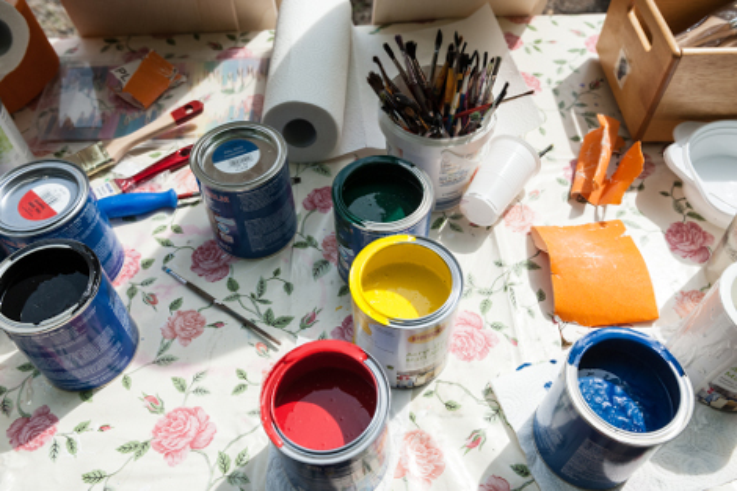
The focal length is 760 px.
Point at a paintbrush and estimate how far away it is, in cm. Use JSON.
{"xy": [129, 141], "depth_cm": 90.8}
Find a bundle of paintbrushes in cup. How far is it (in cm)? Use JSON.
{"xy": [439, 112], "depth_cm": 77.5}
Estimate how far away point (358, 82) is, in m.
0.977
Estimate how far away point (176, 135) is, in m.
0.940
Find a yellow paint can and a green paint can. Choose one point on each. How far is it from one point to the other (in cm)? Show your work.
Yellow paint can: at (405, 306), depth ≈ 69.8 cm
Green paint can: at (378, 204), depth ≈ 75.8 cm
Offset in the image plane ≈ 10.0 cm
Depth offset = 75.8 - 69.8 = 6.0 cm
Straight-line distance = √(offset in the image plane² + depth offset²) = √(10.0² + 6.0²) = 11.7 cm
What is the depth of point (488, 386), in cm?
73.4
